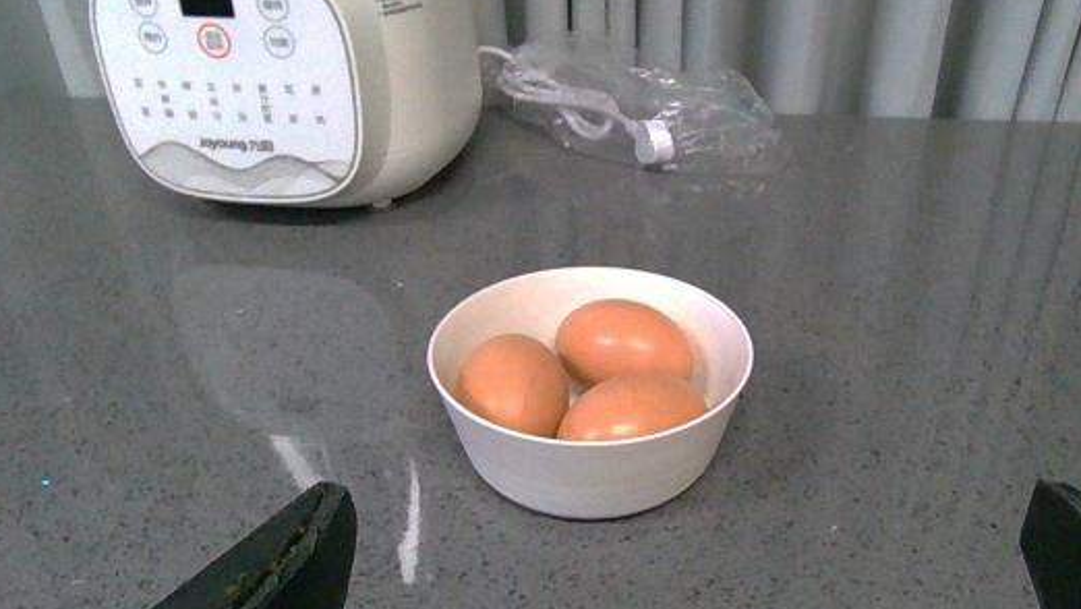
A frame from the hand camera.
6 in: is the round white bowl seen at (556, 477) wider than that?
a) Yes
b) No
b
